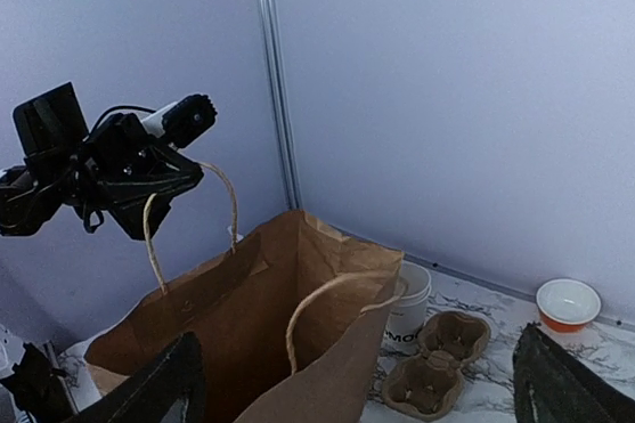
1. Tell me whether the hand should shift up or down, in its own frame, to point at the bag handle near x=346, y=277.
Down.
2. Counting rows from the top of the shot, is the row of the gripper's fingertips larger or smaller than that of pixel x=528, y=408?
Smaller.
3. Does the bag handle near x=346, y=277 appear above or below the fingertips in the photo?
Above.
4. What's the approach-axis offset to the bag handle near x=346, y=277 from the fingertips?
21.7 cm.
